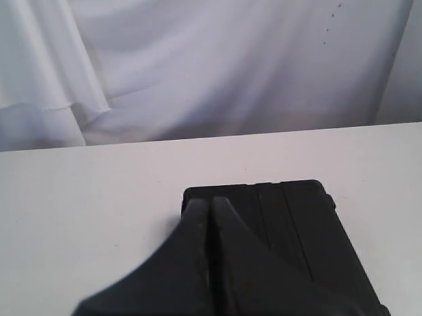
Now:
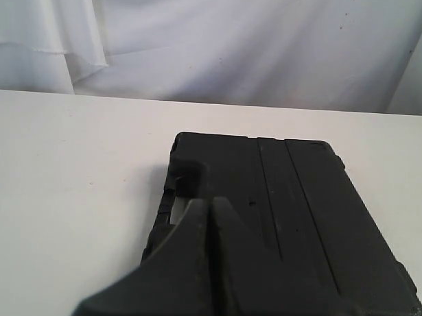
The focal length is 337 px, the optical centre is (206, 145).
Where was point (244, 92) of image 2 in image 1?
[241, 113]
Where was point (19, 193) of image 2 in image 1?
[57, 265]
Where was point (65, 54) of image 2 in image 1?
[71, 106]
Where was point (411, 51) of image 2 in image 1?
[394, 54]
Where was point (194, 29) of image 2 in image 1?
[186, 65]
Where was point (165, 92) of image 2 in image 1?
[167, 125]
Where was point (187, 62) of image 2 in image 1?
[184, 95]
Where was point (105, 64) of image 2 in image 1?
[107, 108]
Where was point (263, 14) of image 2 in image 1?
[248, 43]
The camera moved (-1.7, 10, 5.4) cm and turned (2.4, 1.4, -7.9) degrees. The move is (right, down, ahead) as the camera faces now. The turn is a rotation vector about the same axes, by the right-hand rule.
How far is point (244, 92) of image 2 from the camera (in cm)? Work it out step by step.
Match in image 1: (241, 113)
Lens distortion: small
With the camera's turn undone = (241, 113) rotated by (-2.4, -1.4, 7.9) degrees = (236, 132)
Disparity in y = 132 - 92 = 40 px
Pixels from centre = 132 - 145 = -13 px
Depth = (focal length * move down - pixels from centre * move ahead) / disparity = (337 * 10 - (-13) * 5.4) / 40 = (3370 - (-70.2)) / 40 = 3440.2 / 40 = 86.0 cm
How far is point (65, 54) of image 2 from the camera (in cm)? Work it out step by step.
Match in image 1: (71, 106)
Lens distortion: small
With the camera's turn undone = (71, 106) rotated by (-2.4, -1.4, 7.9) degrees = (68, 101)
Disparity in y = 101 - 54 = 47 px
Pixels from centre = 101 - 145 = -44 px
Depth = (focal length * move down - pixels from centre * move ahead) / disparity = (337 * 10 - (-44) * 5.4) / 47 = (3370 - (-237.6)) / 47 = 3607.6 / 47 = 76.8 cm
